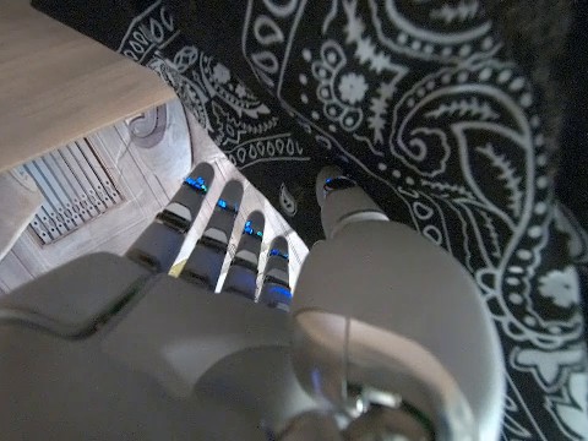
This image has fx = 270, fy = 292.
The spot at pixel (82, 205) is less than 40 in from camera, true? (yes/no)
yes
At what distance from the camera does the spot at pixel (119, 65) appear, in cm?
25.2 cm
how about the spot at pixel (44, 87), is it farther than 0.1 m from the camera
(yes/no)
yes
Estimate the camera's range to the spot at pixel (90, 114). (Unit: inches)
12.1 in
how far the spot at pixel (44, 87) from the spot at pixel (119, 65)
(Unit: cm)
6.6 cm
